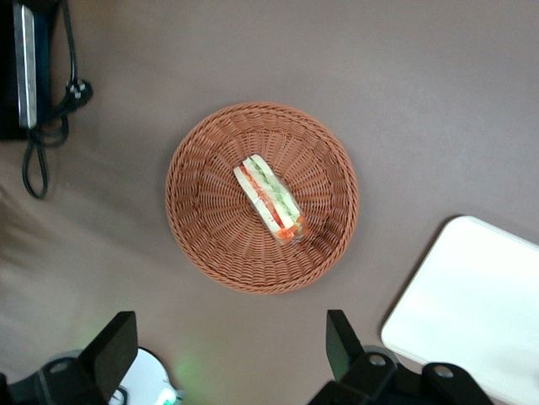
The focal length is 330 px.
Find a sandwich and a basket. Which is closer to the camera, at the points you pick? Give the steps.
Sandwich: at (269, 198), depth ≈ 44.2 cm
Basket: at (211, 245), depth ≈ 54.9 cm
Compare the depths: 44.2 < 54.9
Closer: sandwich
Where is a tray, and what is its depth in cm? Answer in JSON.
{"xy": [472, 305], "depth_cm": 54.5}
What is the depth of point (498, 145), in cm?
48.6
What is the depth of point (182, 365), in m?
0.64
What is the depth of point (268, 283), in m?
0.53
